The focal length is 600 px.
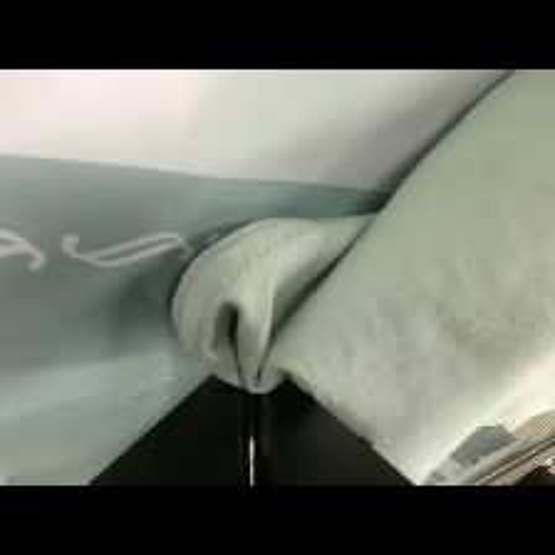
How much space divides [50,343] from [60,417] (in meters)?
0.029

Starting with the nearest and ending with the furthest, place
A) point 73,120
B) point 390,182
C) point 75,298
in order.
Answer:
point 73,120
point 75,298
point 390,182

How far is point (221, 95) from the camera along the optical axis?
118mm

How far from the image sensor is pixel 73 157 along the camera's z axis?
0.109 m

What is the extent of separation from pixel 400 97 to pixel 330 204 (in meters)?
0.032

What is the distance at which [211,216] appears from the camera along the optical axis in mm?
137

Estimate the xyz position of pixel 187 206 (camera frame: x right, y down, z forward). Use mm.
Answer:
(-16, -18, 131)

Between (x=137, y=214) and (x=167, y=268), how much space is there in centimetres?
1.9

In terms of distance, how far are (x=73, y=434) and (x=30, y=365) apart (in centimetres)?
3.5

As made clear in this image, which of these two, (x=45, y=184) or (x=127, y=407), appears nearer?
(x=45, y=184)

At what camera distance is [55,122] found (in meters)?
0.103

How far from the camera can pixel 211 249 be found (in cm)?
14.0

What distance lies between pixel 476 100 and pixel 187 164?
0.291 feet

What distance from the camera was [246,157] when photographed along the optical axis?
13.1 cm

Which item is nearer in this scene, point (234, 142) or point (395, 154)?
point (234, 142)

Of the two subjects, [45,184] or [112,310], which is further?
[112,310]

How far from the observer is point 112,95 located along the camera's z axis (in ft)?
0.345

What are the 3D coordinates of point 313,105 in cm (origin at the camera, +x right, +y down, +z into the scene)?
(1.2, -4.1, 13.3)

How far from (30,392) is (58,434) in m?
0.022

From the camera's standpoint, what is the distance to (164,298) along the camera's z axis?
0.482 feet

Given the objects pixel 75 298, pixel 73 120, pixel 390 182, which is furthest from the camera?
pixel 390 182

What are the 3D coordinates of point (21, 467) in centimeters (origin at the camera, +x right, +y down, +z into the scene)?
(-6.4, 4.9, 16.1)

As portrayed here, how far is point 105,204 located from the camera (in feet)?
0.391
